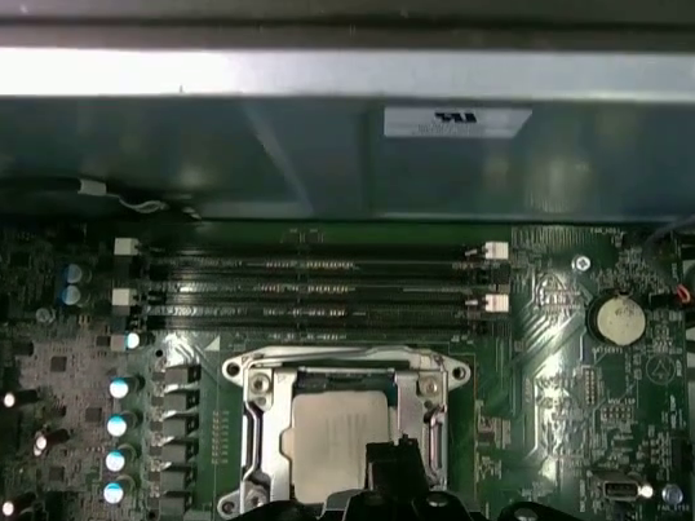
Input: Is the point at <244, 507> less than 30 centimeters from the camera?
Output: yes
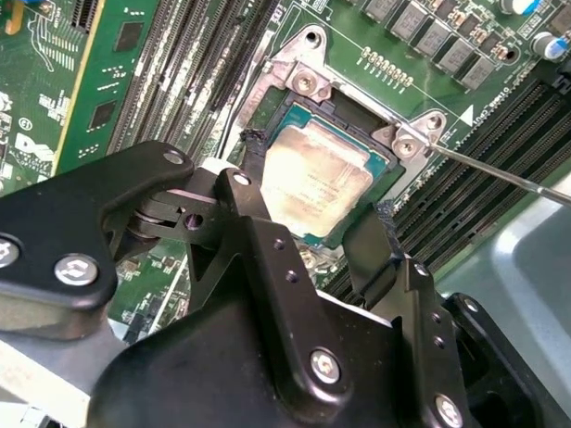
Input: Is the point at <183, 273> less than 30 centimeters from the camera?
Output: yes
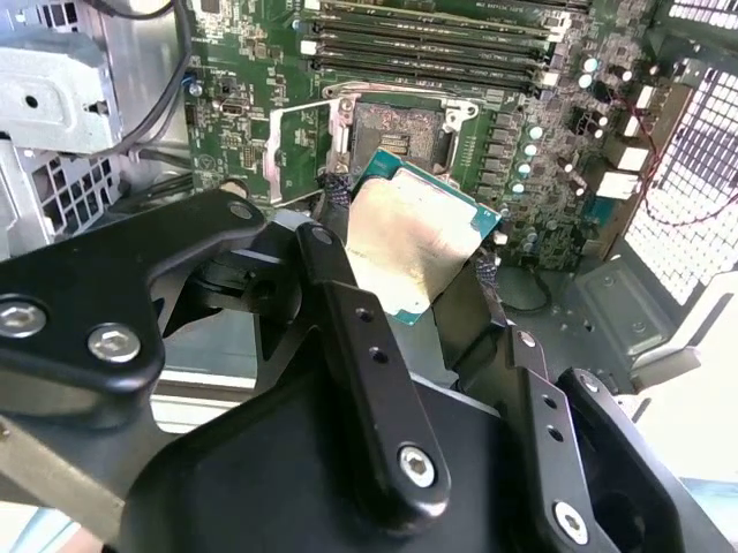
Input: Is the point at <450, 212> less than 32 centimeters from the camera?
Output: yes
